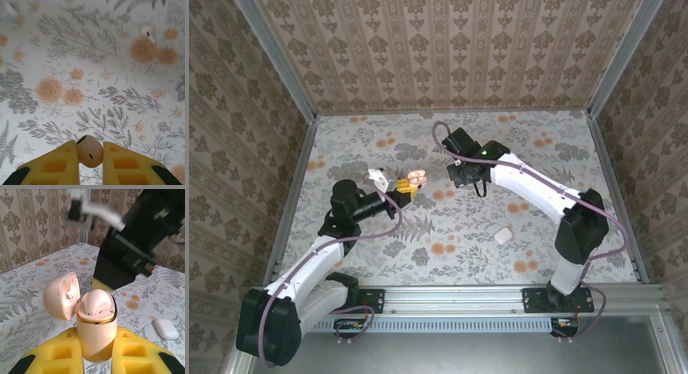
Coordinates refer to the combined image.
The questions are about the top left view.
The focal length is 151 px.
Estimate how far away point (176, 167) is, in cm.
24.7
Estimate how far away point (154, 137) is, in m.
0.248
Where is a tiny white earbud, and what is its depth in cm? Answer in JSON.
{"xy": [148, 31], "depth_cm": 25.4}
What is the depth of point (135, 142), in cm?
24.7
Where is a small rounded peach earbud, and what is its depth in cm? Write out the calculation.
Pixel: (89, 151)
Edges: (88, 135), (92, 167)
Apparent size = √((92 − 88)² + (167 − 135)²) = 32 px
Actual size ≈ 1.8 cm
Distance from the camera = focal length × actual size / apparent size = 151 × 1.8 / 32 = 8.5 cm
